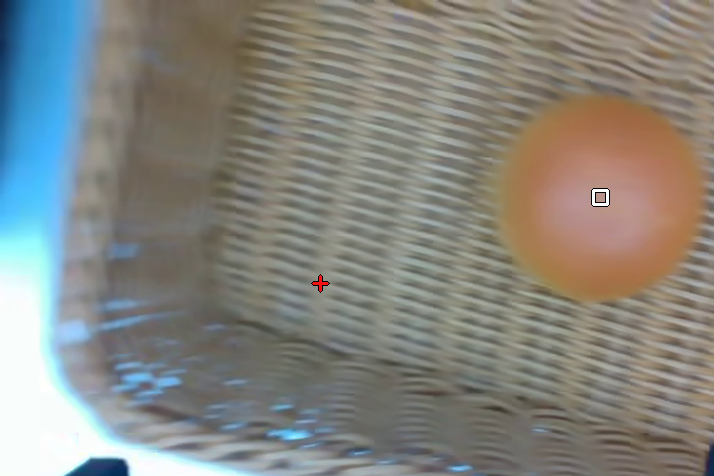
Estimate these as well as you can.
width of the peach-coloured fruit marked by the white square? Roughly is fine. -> A gripper closing on the peach-coloured fruit marked by the white square needs an opening of about 7 cm.
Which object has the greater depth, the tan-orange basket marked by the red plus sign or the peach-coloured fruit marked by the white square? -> Between the peach-coloured fruit marked by the white square and the tan-orange basket marked by the red plus sign, the one that lies farther from the camera is the tan-orange basket.
